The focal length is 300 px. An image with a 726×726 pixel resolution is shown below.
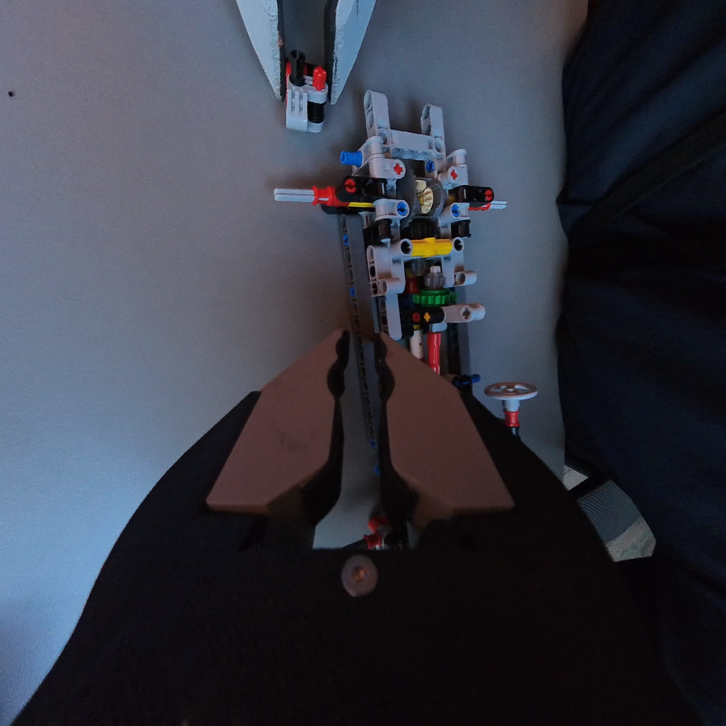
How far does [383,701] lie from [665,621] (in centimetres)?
25.7

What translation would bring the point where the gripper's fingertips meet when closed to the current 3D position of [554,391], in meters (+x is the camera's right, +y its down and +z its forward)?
(0.164, 0.039, 0.108)

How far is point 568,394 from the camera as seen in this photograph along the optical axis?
0.823 feet

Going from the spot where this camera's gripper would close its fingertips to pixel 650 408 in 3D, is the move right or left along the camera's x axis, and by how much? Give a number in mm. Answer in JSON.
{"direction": "right", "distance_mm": 165}

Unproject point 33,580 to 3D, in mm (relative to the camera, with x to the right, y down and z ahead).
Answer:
(-114, 75, 105)

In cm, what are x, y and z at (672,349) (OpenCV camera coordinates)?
(16.8, -0.7, 16.5)

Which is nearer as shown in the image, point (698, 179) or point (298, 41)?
point (298, 41)

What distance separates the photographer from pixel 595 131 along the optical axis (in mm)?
195

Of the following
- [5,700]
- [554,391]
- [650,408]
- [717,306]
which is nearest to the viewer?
[5,700]

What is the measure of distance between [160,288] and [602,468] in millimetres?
330

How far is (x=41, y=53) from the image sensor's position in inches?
3.67

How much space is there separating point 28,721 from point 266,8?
0.576 ft

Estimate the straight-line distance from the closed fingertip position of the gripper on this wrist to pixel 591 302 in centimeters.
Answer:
16.8

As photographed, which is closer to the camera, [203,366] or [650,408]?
[203,366]

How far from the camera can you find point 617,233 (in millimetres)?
205

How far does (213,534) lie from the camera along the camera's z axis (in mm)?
59

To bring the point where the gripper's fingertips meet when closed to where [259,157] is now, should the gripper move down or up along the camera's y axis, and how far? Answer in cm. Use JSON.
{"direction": "up", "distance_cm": 7.1}

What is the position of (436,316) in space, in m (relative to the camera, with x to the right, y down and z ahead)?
(0.034, -0.022, 0.142)

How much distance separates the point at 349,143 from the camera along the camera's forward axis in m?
0.146

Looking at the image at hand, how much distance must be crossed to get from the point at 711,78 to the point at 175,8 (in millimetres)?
233

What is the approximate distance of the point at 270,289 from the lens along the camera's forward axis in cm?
13.5

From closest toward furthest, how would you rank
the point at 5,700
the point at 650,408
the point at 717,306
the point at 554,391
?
the point at 5,700
the point at 717,306
the point at 650,408
the point at 554,391

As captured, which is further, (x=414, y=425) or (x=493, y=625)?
(x=414, y=425)

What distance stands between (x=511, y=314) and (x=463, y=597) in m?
0.210

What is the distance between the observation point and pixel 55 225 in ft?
0.324

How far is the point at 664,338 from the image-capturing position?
168mm

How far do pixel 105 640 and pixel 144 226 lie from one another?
0.119m
